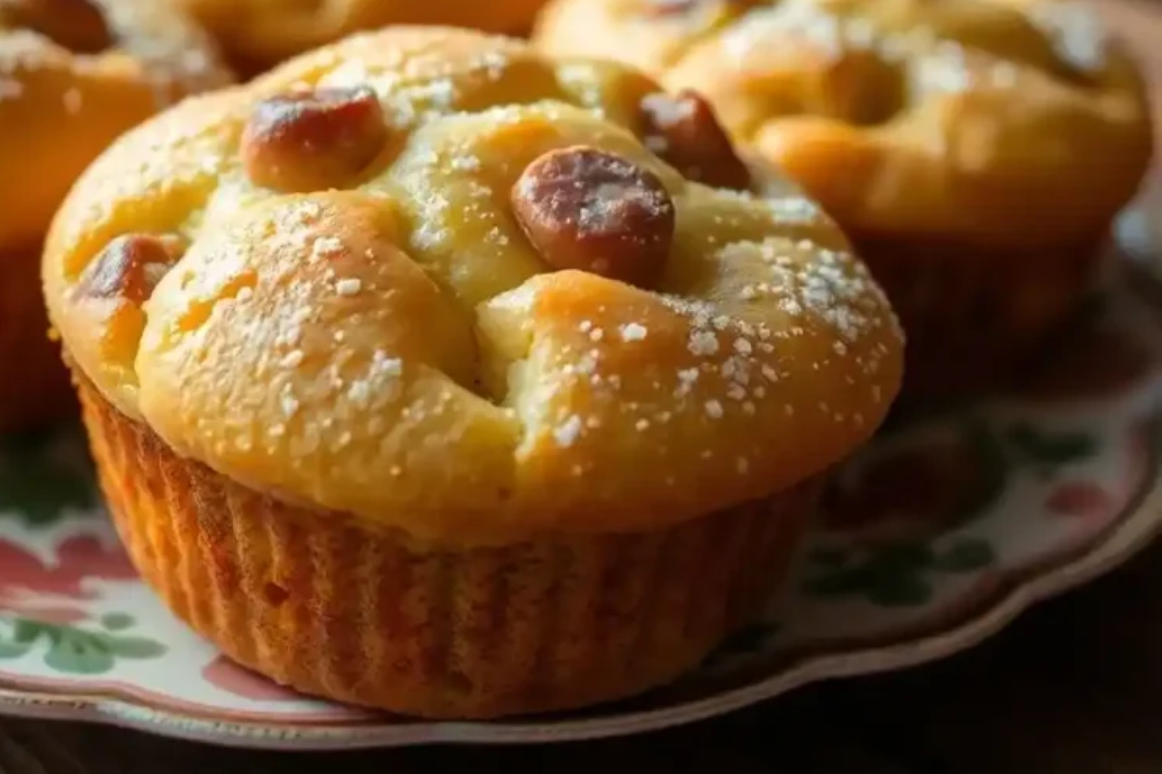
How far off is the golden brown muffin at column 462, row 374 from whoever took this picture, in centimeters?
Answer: I'd estimate 26.3 centimeters.
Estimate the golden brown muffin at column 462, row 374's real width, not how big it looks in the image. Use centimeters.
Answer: Something like 7.8 centimeters.
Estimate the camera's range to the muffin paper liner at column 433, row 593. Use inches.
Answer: 10.4 inches, roughly.
